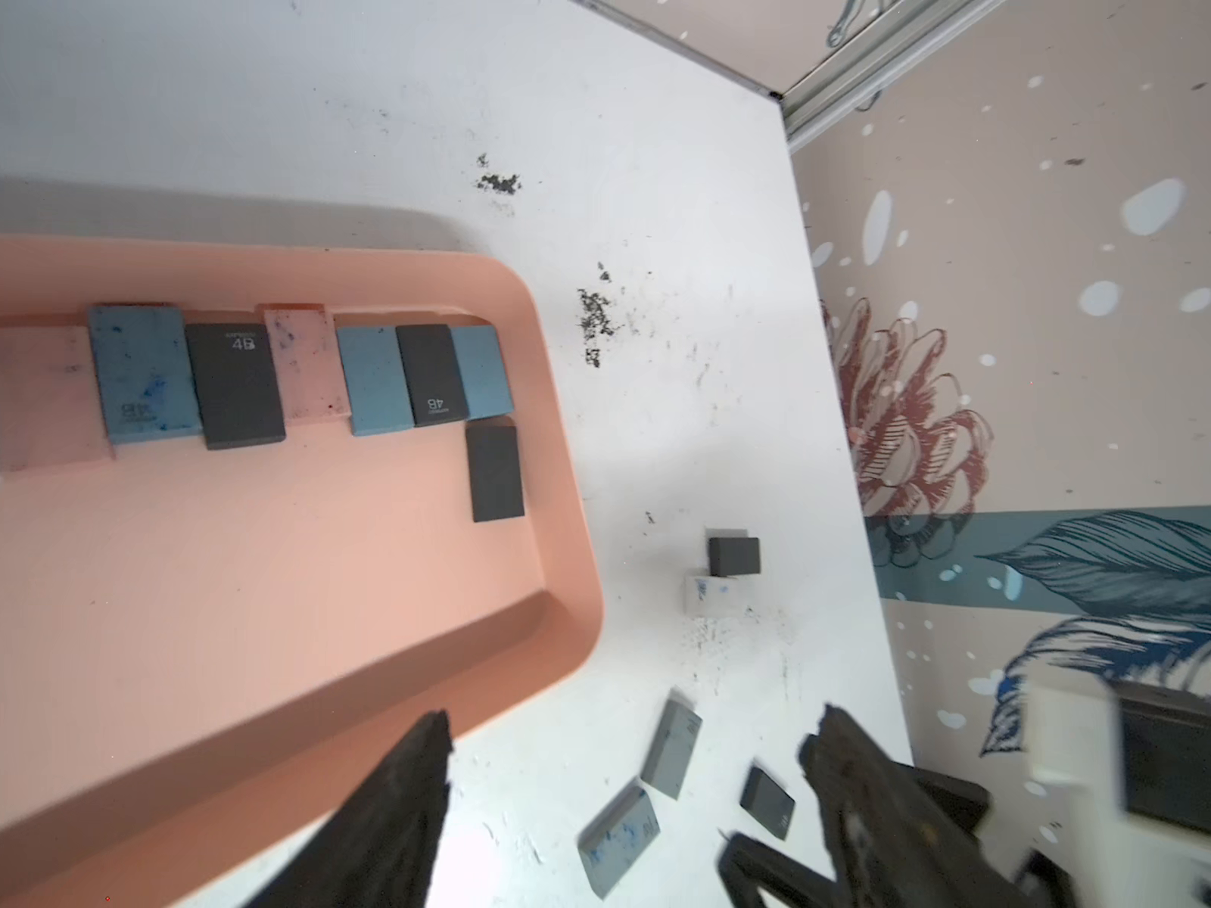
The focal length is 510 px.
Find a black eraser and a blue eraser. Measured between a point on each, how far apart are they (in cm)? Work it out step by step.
Black eraser: at (242, 418), depth ≈ 19.5 cm
Blue eraser: at (141, 354), depth ≈ 18.0 cm
Difference across the image ≈ 3.2 cm
Depth difference = 19.5 − 18.0 = 1.5 cm
Distance = √(difference across the image² + depth difference²) = √(3.2² + 1.5²) = 3.5 cm
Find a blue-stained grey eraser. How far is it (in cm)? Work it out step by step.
Position in the image: (368, 345)
Edges: (367, 327), (384, 432)
Size in pixels = √((384 − 367)² + (432 − 327)²) = 106 px
Physical size ≈ 4.5 cm
Distance = focal length × physical size ÷ size in pixels = 510 × 4.5 ÷ 106 = 21.7 cm
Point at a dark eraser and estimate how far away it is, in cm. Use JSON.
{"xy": [494, 471], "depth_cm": 25.7}
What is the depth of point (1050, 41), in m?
0.40
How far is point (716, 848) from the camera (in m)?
0.32
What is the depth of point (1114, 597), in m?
0.40
